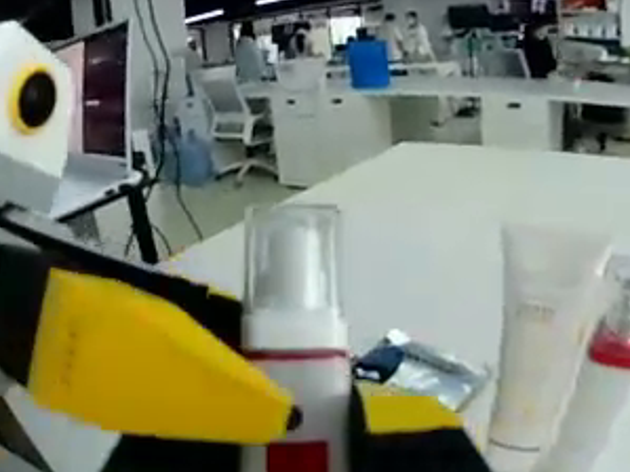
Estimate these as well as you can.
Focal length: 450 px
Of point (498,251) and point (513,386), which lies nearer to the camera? point (513,386)
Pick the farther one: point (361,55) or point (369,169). point (361,55)
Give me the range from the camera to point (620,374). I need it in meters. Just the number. 0.190
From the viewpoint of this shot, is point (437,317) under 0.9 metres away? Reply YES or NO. YES
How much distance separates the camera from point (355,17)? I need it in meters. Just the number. 5.160
